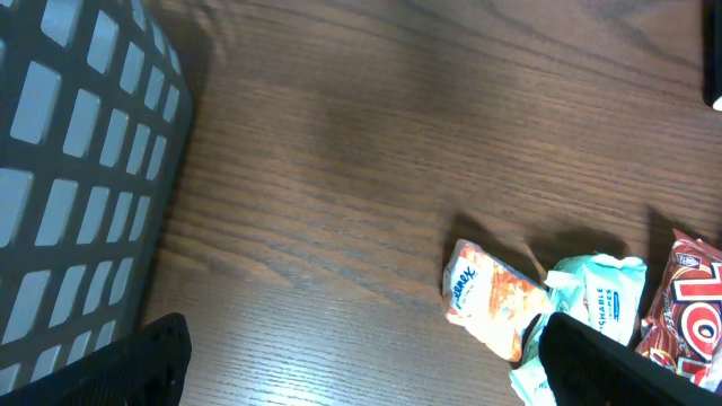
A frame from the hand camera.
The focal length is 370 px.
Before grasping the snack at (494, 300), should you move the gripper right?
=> Yep.
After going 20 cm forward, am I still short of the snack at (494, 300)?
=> Nope.
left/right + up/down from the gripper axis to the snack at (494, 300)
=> Right 7.9 cm and down 7.6 cm.
